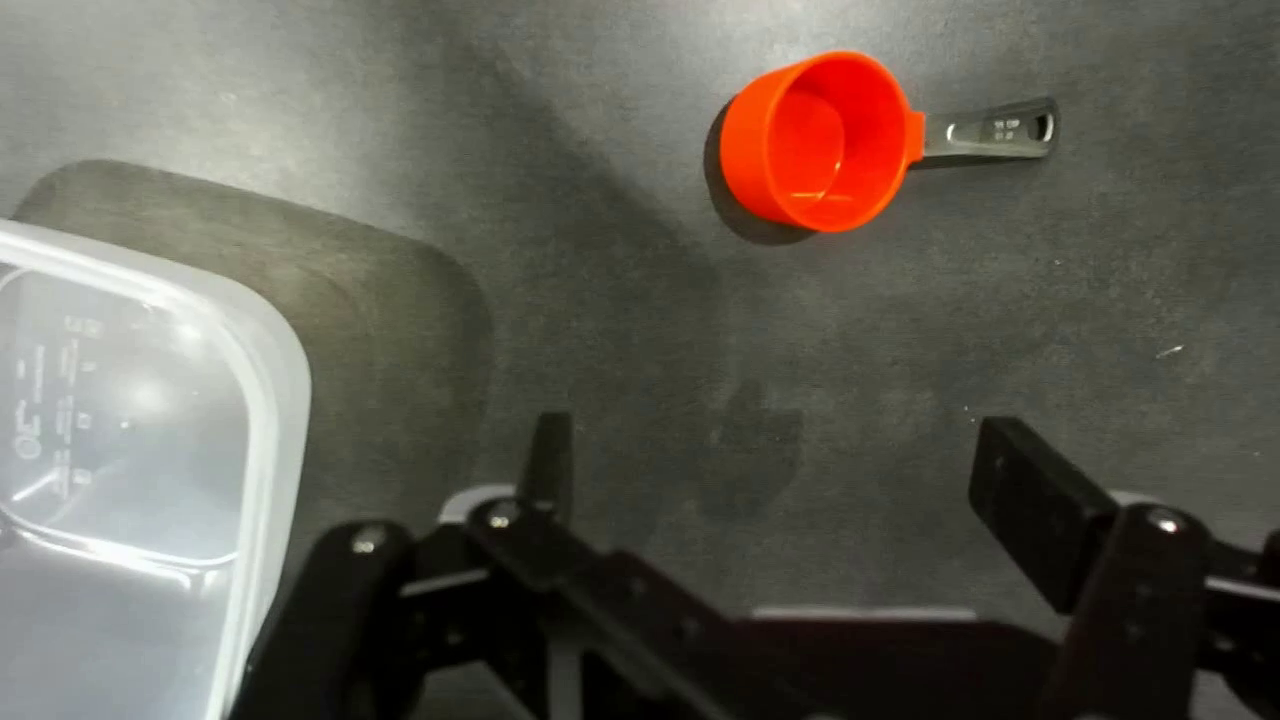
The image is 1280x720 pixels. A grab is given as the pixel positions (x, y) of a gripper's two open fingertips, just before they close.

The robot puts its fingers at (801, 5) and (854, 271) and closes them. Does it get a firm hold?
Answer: Yes

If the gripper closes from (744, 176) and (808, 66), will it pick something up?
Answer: No

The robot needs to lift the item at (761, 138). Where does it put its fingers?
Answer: [[798, 29], [816, 258]]

